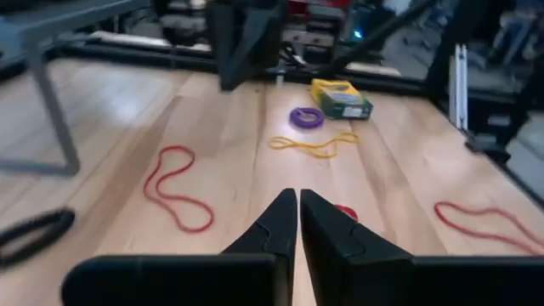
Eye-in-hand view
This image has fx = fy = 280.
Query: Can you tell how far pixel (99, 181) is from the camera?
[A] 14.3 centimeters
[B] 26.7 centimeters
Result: B
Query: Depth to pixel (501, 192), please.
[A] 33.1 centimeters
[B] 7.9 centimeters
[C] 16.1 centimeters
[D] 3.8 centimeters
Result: A
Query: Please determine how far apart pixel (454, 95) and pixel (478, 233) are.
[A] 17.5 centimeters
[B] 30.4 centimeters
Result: B
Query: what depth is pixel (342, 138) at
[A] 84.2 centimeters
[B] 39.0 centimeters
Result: B
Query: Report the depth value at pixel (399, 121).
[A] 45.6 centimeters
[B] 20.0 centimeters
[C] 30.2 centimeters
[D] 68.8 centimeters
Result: A
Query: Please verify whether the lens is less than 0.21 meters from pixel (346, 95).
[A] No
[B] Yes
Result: A
